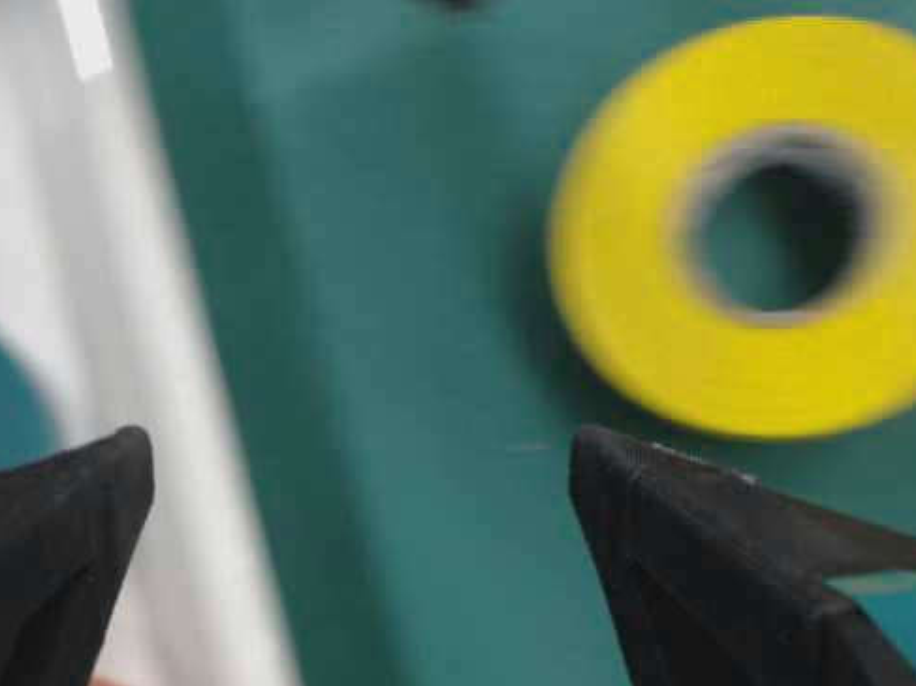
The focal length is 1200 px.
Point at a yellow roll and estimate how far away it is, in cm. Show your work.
Location: (849, 89)
Edges: (745, 23), (745, 435)
Size in the image = 435 − 23 = 412 px
True size ≈ 7.2 cm
Depth = focal length × true size ÷ size in the image = 1200 × 7.2 ÷ 412 = 21.0 cm
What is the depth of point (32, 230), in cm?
26.7
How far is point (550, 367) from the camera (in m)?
0.23
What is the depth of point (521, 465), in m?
0.23
